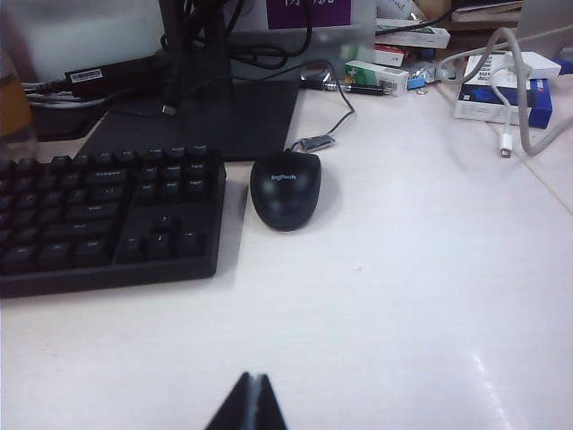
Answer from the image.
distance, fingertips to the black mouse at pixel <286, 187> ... 23.8 centimetres
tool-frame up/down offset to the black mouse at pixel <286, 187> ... 5.8 centimetres down
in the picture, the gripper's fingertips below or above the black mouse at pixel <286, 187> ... below
